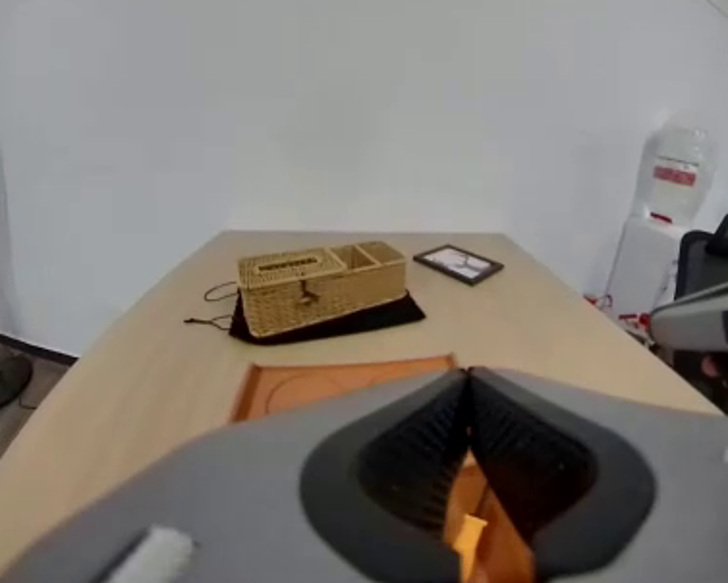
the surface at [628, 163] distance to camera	32 inches
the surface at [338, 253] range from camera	24 inches
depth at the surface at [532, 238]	39 inches
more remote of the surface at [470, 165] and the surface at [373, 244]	the surface at [470, 165]
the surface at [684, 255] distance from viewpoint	23 inches
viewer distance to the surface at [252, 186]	36 inches
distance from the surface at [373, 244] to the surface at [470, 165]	20 inches
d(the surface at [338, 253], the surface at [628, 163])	49 inches
